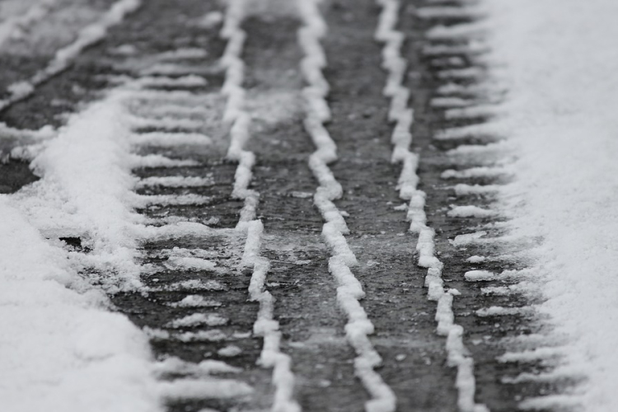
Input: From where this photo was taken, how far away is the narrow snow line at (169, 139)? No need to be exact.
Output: About 30 inches.
